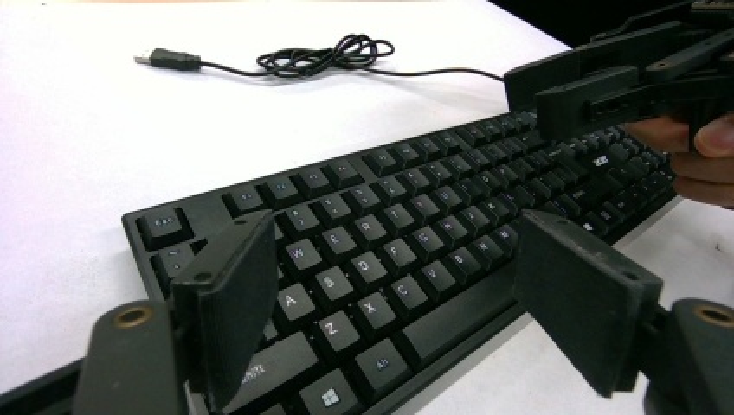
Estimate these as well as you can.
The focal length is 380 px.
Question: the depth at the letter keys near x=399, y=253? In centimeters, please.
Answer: Roughly 18.3 centimeters

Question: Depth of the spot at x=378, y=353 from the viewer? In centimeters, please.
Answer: Roughly 14.8 centimeters

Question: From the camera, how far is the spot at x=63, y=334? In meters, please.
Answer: Roughly 0.145 meters

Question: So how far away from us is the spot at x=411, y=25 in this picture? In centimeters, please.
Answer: Roughly 46.2 centimeters

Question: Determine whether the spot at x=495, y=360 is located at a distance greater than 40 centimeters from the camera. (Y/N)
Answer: N

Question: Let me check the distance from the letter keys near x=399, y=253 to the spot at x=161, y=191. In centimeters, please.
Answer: Roughly 13.2 centimeters

